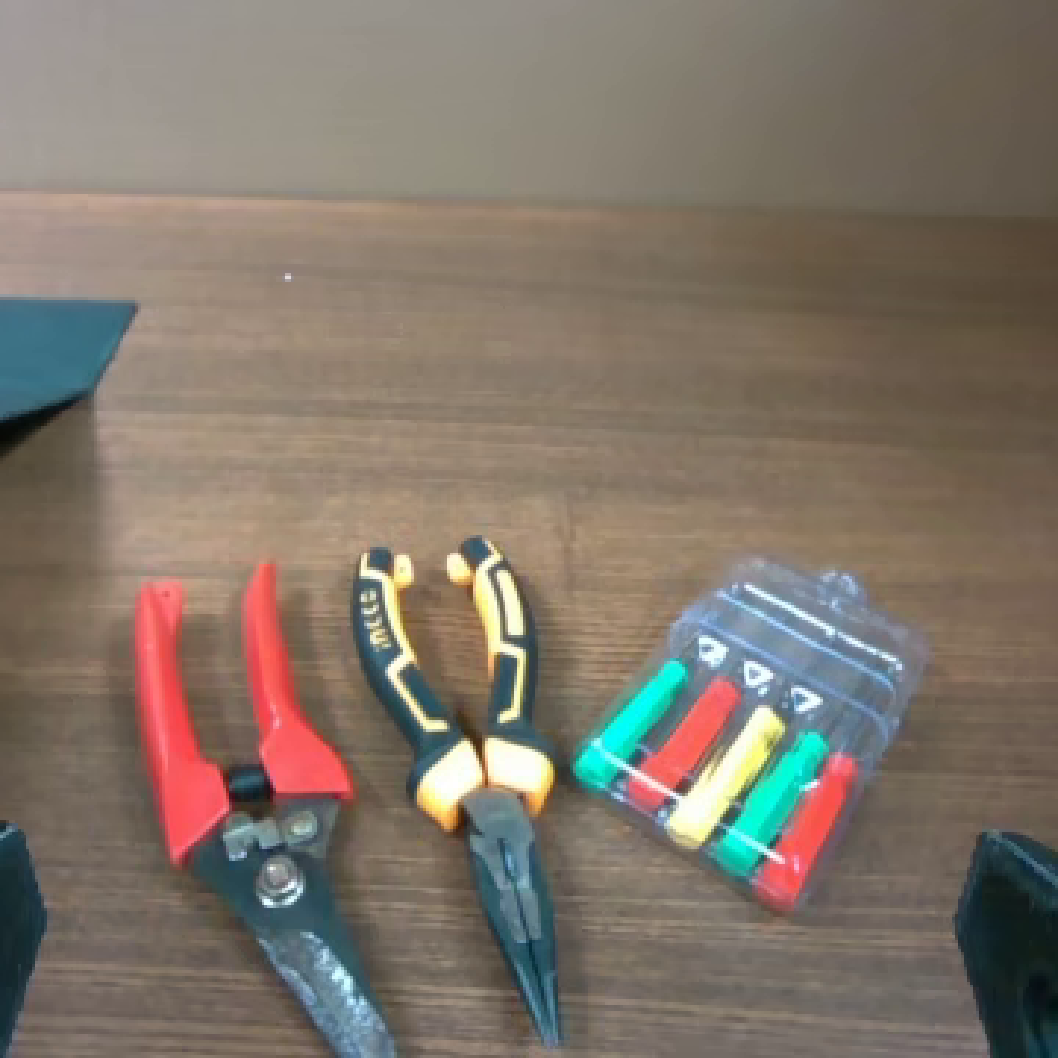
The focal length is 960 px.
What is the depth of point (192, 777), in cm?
25.6
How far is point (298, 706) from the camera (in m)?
0.29
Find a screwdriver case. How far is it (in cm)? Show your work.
Location: (730, 753)
Edges: (664, 646), (870, 781)
Size in the image = sqrt((870 - 664)^2 + (781 - 646)^2) = 246 px
True size: about 7.3 cm
Distance from the camera = focal length * true size / size in the image = 960 * 7.3 / 246 = 28.5 cm
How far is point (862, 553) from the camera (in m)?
0.36
